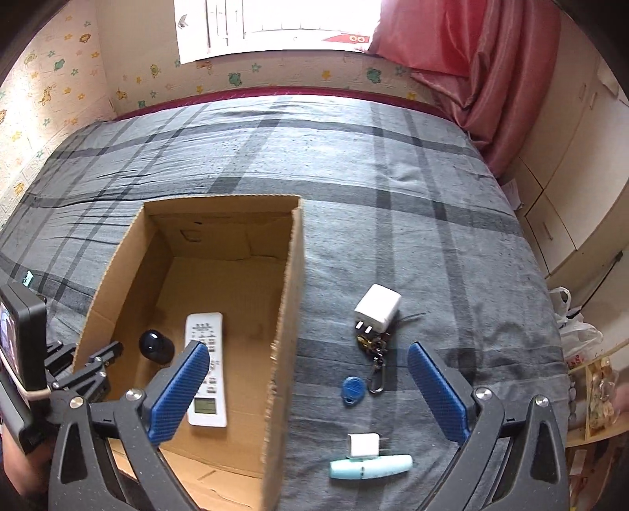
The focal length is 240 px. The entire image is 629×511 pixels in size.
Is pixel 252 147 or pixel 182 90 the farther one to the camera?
pixel 182 90

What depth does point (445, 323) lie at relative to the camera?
286mm

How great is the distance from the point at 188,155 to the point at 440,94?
1117 mm

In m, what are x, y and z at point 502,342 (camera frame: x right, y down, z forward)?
(0.281, 0.103, 0.261)

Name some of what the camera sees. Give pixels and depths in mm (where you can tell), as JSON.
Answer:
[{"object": "large white charger", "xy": [377, 307], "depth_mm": 282}, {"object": "light blue tube", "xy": [369, 467], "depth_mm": 179}, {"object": "open cardboard box", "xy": [289, 314]}, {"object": "grey plaid cover", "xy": [354, 177], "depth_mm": 456}, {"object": "blue tag", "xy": [351, 388], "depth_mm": 245}, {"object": "small white plug", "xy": [363, 446], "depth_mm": 194}]

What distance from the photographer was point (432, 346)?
0.273 meters

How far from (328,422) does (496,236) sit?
1.478 feet

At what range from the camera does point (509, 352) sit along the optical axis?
0.250 meters

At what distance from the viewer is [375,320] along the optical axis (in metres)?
0.271

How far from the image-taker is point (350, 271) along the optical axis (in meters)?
0.334

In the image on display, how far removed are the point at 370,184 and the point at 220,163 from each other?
334 mm

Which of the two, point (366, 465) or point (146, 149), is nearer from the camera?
point (366, 465)

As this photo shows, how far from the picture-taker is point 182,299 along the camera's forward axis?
1.004ft

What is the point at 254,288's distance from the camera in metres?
0.316

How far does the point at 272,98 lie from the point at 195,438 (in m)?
0.946

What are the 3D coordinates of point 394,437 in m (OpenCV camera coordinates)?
(0.093, 0.184, 0.212)

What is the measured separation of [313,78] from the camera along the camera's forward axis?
914 mm

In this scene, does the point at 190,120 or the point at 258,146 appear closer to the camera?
the point at 258,146
